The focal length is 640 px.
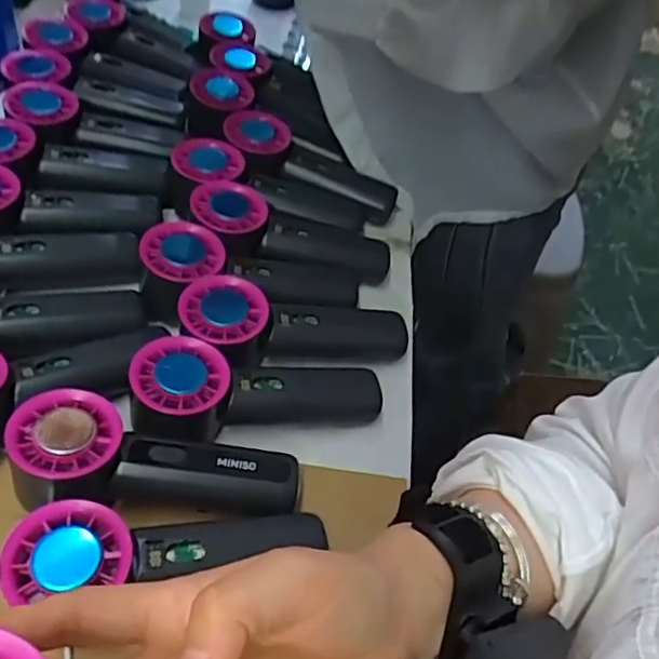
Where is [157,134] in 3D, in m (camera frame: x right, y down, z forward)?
(-0.152, -0.172, 0.567)

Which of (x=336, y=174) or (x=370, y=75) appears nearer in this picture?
(x=370, y=75)

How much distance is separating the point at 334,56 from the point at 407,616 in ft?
1.244

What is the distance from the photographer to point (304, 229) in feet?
1.627

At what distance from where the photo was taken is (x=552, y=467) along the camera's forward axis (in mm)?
329

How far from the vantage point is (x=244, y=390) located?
1.291 feet

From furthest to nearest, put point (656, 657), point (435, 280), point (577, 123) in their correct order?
point (435, 280)
point (577, 123)
point (656, 657)

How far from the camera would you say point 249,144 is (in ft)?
1.750

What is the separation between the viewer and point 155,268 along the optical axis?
431 mm

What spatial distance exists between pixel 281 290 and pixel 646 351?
1.266 m

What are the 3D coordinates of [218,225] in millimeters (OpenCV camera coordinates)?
(-80, -76, 466)

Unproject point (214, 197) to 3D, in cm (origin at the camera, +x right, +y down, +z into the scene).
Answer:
(-8.5, -9.8, 47.5)

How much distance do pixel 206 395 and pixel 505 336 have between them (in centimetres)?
58.7

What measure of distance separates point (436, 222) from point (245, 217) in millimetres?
245

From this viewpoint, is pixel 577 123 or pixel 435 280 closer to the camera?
pixel 577 123

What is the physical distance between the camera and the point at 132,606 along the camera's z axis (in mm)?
212

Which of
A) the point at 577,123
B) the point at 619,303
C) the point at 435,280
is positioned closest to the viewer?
the point at 577,123

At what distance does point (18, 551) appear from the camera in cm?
29.8

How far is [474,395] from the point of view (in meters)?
0.876

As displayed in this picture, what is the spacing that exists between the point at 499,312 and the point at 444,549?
55.2 cm

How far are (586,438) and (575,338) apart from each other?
1.191 m

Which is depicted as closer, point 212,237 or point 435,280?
point 212,237

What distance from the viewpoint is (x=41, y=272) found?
0.446 meters
